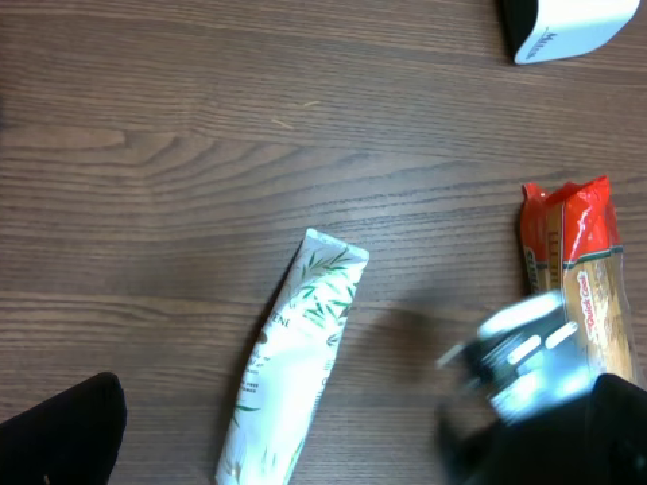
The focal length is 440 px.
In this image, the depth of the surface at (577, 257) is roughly 12.3 inches.
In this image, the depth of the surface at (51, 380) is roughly 12.6 inches.
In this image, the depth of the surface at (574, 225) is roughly 12.1 inches.
